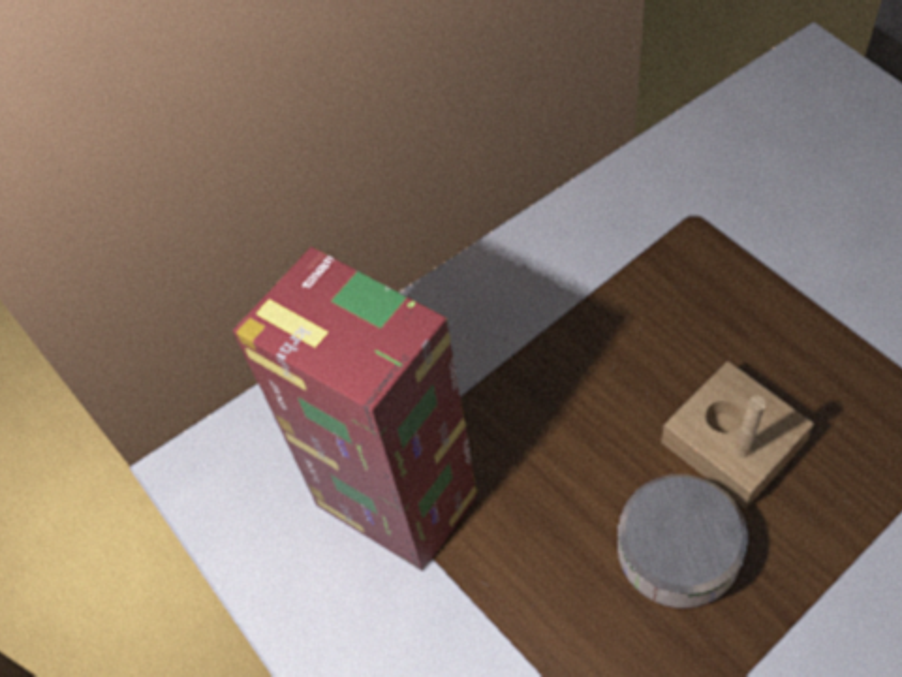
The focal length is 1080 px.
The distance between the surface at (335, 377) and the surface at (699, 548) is 28.5 cm.
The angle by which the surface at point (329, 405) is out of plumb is 0 degrees.
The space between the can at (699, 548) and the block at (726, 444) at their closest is 1.3 cm.
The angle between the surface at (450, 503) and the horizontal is 90 degrees.
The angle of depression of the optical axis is 57 degrees.
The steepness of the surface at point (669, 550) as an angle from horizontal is 0 degrees.
